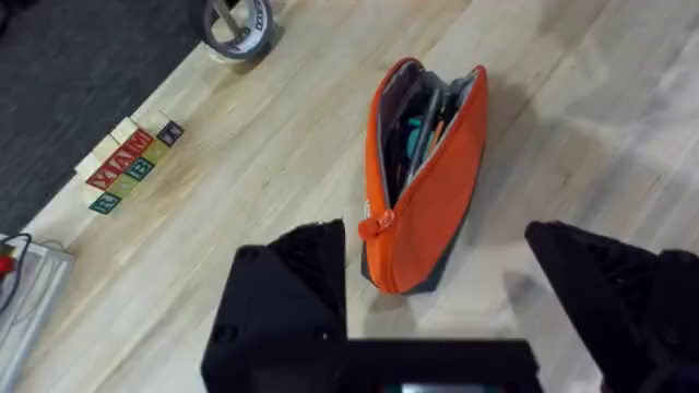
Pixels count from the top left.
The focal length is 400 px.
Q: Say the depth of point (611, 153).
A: 38.9 cm
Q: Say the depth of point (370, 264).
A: 35.0 cm
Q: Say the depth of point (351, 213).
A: 43.6 cm
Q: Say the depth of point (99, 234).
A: 51.5 cm
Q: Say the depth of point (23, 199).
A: 179.7 cm
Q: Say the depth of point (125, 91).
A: 191.0 cm
